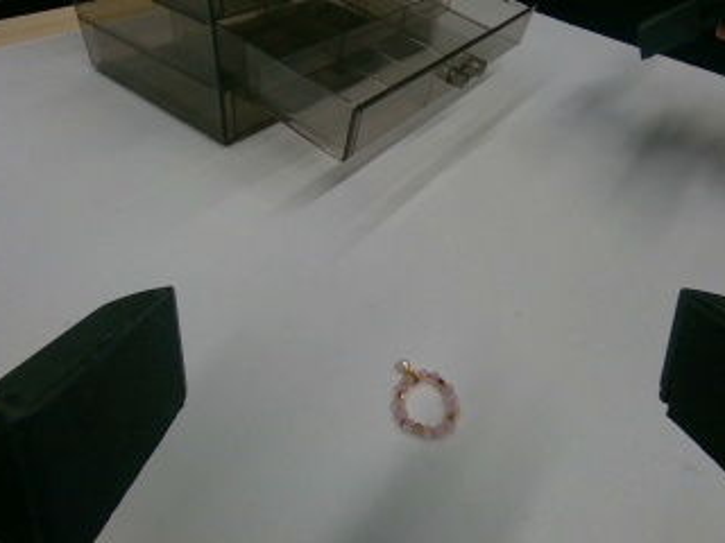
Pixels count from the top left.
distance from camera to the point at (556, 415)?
0.197 m
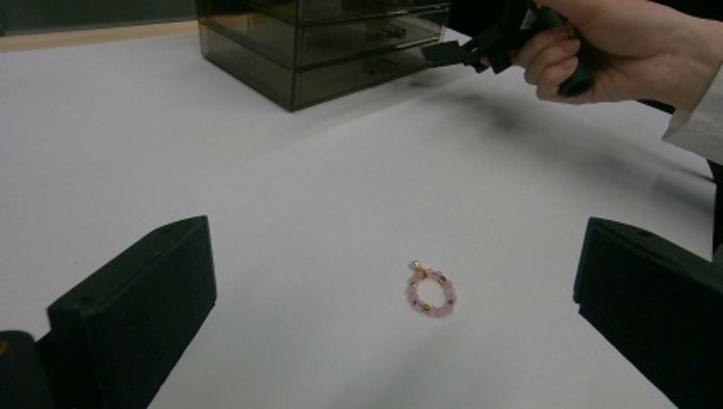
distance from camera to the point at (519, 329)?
0.191 m
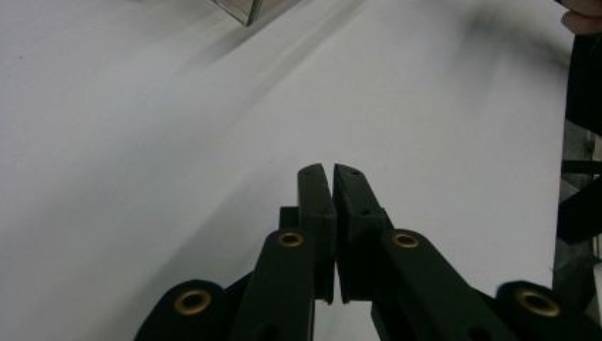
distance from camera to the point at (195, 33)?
0.199 m
